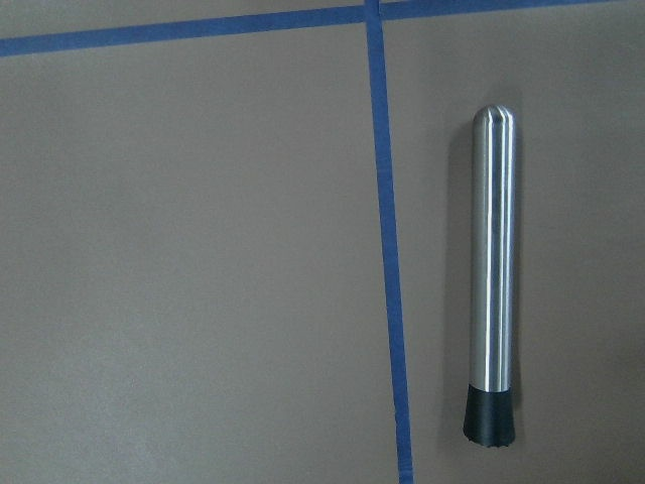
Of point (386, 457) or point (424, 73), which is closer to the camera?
point (424, 73)

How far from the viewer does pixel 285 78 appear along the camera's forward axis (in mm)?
283

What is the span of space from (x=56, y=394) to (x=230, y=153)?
19.7cm

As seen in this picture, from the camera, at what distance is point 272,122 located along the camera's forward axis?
0.287 metres

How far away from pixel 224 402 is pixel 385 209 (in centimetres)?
16.7

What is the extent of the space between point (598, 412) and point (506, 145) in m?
0.195

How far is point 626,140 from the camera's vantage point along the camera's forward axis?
291 mm

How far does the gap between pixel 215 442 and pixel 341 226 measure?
0.555 feet

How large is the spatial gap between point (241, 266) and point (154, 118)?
105 mm

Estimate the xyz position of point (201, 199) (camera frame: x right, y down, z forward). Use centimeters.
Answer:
(-7.6, -2.8, 29.3)

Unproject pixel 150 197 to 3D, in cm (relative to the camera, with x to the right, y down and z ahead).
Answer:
(-10.7, -3.0, 29.2)

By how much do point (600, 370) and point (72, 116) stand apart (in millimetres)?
376

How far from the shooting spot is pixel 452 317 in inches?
12.08

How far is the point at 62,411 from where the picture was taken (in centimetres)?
31.2

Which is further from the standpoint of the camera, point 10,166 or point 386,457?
point 386,457

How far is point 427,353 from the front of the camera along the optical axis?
0.310 m

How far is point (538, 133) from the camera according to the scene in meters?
0.290

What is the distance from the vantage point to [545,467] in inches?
12.75

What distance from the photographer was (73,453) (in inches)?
12.47

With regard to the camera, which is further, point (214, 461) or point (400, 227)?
point (214, 461)

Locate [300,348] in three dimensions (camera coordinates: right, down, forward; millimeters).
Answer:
(-15, 68, 308)
